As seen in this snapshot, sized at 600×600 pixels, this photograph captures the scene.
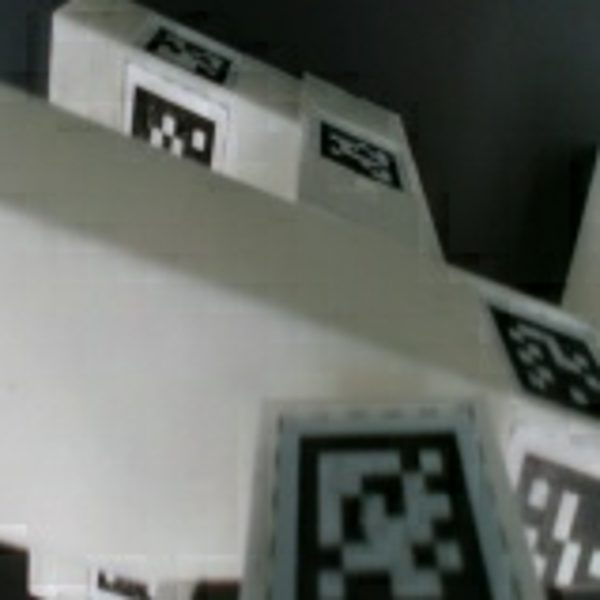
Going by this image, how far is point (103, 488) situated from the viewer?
0.307 ft

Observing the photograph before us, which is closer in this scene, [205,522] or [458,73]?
[205,522]

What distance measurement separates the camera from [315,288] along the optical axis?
0.313ft

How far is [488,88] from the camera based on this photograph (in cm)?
17.3

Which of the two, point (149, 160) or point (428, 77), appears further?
point (428, 77)

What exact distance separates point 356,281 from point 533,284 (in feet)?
0.35

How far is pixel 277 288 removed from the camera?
9.2 centimetres

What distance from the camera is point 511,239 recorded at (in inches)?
7.17

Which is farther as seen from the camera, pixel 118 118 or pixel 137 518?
pixel 118 118

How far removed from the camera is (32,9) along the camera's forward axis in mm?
172

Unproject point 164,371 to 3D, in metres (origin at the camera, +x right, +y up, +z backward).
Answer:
(-0.020, -0.006, -0.090)

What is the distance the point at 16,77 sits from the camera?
0.577 ft

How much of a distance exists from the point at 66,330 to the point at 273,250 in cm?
3.2

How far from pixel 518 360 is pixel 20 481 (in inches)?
3.19

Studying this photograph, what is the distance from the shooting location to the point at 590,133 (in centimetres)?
17.5

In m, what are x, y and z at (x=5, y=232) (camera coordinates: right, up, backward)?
(-0.041, 0.005, -0.086)

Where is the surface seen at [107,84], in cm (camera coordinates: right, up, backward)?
(-4.6, 2.9, -14.5)

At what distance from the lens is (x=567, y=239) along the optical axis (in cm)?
18.2

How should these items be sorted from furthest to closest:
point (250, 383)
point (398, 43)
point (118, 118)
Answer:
point (398, 43) → point (118, 118) → point (250, 383)

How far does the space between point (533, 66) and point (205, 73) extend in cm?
9.4

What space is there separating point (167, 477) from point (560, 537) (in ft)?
0.21

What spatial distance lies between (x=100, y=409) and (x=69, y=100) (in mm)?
71

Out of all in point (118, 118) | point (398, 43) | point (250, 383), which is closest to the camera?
point (250, 383)
